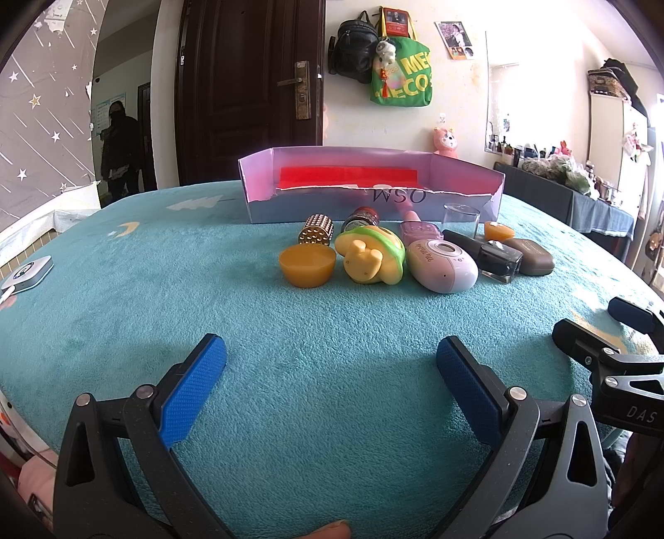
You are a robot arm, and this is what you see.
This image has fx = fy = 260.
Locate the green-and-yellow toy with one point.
x=372, y=255

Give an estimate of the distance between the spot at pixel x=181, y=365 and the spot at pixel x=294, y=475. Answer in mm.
Around 56 mm, point to point.

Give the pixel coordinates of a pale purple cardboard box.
x=374, y=199

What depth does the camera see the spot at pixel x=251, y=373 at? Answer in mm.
100 mm from the camera.

